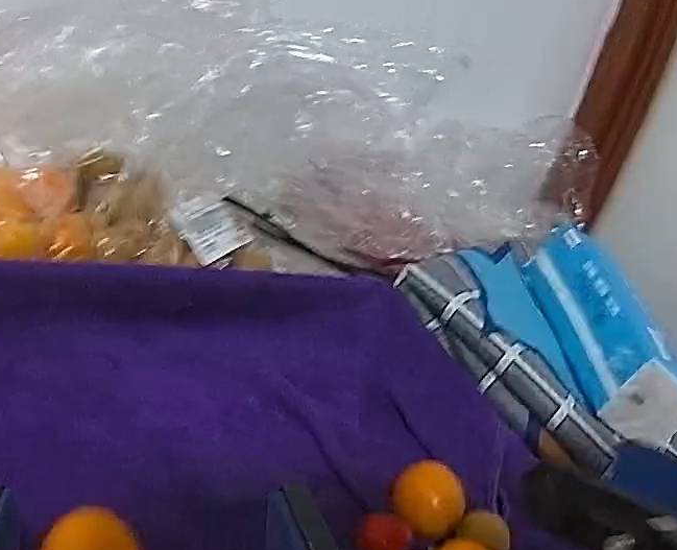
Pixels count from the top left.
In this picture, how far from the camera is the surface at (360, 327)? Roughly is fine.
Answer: ~36cm
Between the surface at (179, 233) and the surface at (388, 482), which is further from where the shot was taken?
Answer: the surface at (179, 233)
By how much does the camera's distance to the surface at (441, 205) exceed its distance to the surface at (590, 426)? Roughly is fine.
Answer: ~22cm
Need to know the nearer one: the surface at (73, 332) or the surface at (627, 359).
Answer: the surface at (73, 332)
